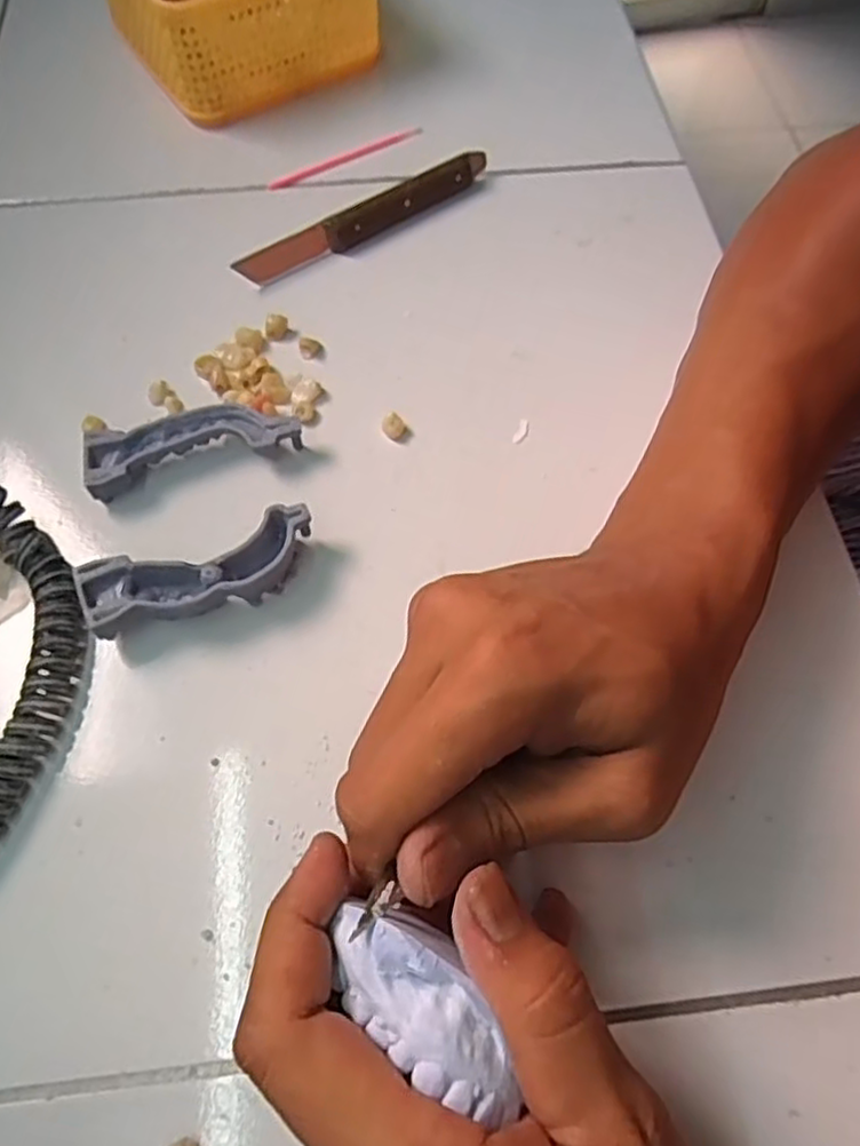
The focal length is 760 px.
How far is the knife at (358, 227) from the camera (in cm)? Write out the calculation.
Opposite edges: (244, 278), (486, 161)
True size across the view ≈ 14.1 cm
Size in the image = √((486 - 244)² + (278 - 161)²) = 269 px
Depth = focal length × true size / size in the image = 760 × 14.1 / 269 = 39.8 cm
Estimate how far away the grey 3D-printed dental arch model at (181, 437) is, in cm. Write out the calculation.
Opposite edges: (83, 470), (301, 424)
True size across the view ≈ 9.4 cm
Size in the image = √((301 - 83)² + (470 - 424)²) = 223 px
Depth = focal length × true size / size in the image = 760 × 9.4 / 223 = 32.0 cm
